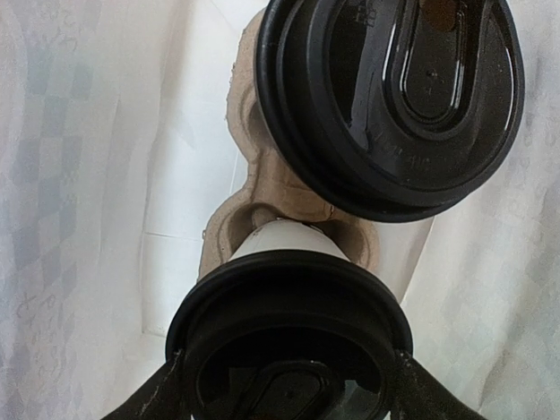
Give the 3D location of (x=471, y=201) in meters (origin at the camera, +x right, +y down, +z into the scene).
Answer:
(0.123, -0.006, 0.167)

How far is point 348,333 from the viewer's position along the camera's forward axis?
0.236 feet

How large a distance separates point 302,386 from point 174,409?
1.52 inches

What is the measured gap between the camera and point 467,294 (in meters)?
0.173

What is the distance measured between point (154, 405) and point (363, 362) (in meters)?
0.057

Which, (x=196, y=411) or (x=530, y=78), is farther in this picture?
(x=530, y=78)

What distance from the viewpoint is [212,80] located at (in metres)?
0.176

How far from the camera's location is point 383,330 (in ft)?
0.261

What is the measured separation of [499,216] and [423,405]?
149 millimetres

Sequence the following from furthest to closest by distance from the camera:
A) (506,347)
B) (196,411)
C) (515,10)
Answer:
(506,347) > (515,10) > (196,411)

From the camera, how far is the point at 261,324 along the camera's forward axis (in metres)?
0.072

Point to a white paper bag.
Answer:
[102, 172]

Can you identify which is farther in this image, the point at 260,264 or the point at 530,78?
the point at 530,78

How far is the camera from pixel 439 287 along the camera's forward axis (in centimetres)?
18.2

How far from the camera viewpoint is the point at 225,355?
0.076 metres

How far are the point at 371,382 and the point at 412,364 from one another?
0.013 m

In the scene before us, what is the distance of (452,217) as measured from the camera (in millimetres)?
174

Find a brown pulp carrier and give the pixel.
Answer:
(229, 227)

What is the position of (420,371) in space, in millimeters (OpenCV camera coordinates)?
(39, 45, 69)
